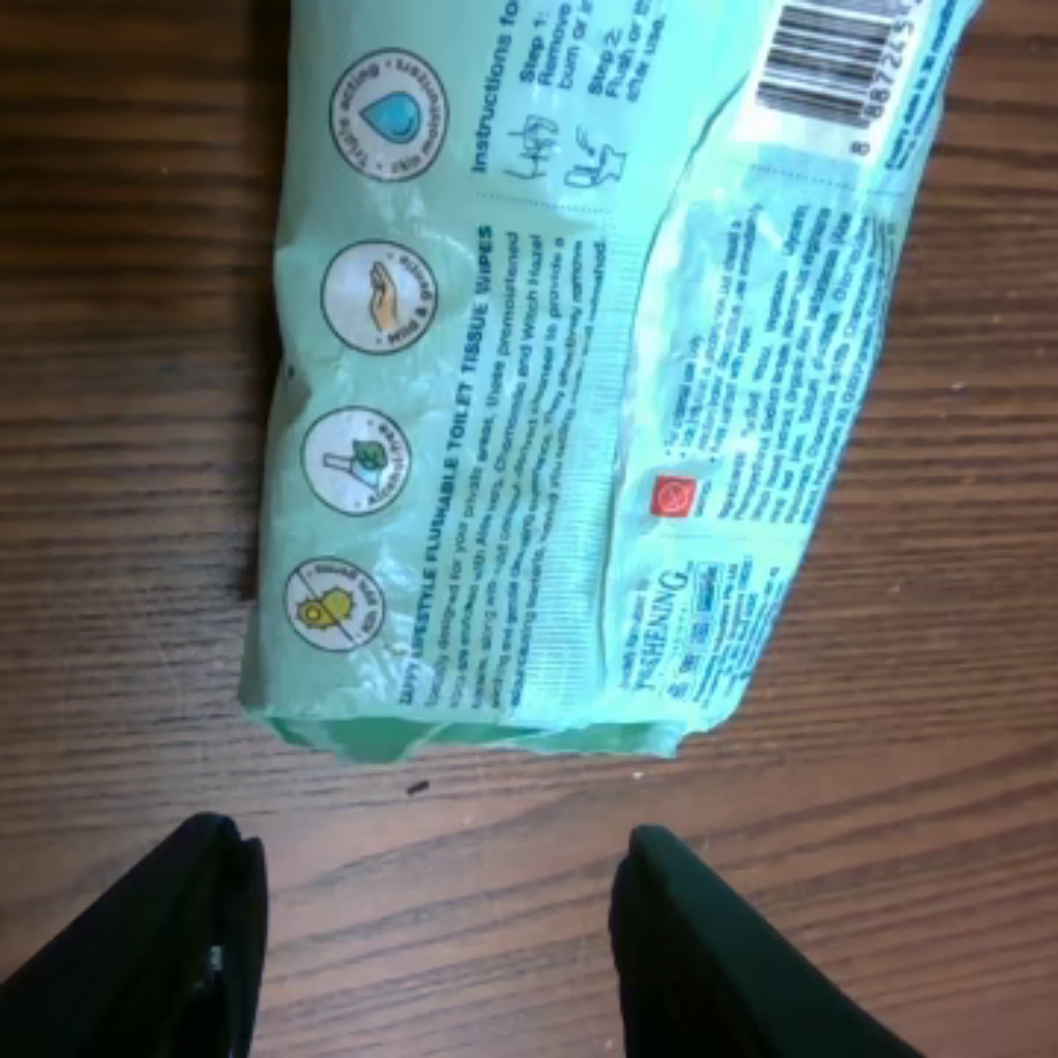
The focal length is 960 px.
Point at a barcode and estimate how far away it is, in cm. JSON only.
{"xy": [859, 42], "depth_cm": 10.2}
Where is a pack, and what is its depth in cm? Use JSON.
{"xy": [562, 383], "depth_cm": 11.3}
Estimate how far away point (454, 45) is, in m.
0.10
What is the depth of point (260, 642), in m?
0.12
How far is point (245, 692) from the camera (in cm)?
13.3
